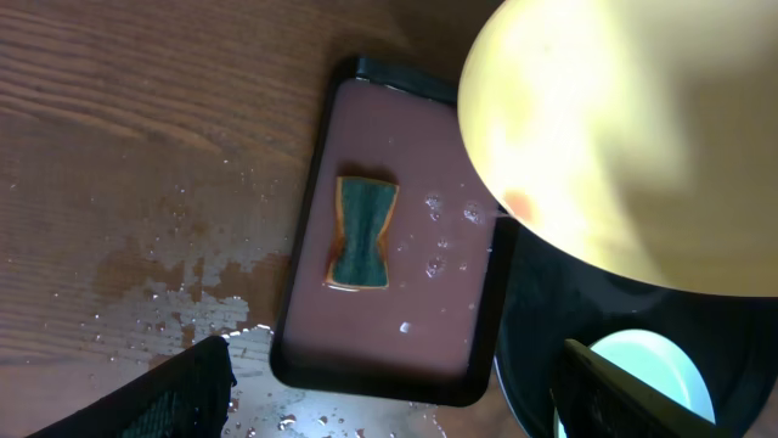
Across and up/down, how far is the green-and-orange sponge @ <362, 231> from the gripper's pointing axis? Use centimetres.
Left 2.4 centimetres and down 8.2 centimetres
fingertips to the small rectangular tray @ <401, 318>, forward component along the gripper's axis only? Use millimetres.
215 millimetres
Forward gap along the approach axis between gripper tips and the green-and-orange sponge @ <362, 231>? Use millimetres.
222 millimetres
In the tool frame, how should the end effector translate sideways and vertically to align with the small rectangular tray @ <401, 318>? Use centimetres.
Right 0.9 centimetres and down 16.8 centimetres
